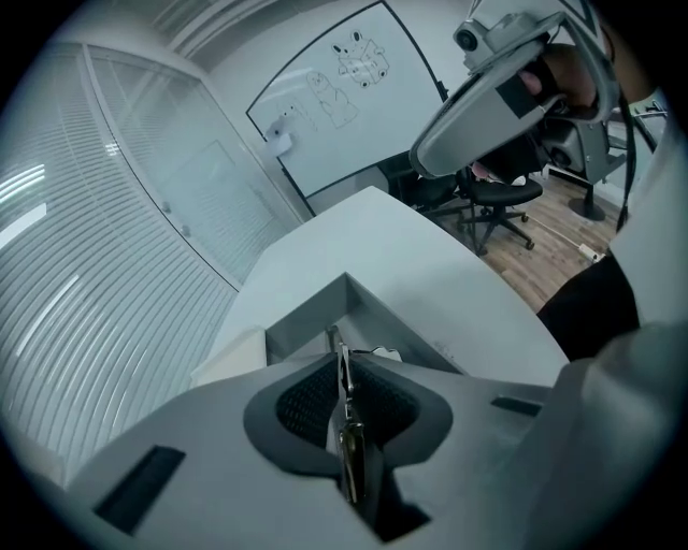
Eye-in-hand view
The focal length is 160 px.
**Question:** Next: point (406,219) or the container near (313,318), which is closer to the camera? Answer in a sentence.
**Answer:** In the depth comparison of point (406,219) and the container near (313,318), the closer one is the container near (313,318).

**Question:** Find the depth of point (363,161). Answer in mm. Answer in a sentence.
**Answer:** From where the picture was taken, point (363,161) is about 933 mm away.

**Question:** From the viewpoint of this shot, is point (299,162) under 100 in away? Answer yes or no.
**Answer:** yes

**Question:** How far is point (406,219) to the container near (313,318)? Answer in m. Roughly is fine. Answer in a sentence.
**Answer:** Point (406,219) and the container near (313,318) are 0.27 m apart.

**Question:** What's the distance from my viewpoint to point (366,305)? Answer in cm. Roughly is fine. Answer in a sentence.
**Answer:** Along the camera's viewing axis, point (366,305) is 20 cm out.

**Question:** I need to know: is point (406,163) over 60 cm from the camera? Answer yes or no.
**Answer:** yes

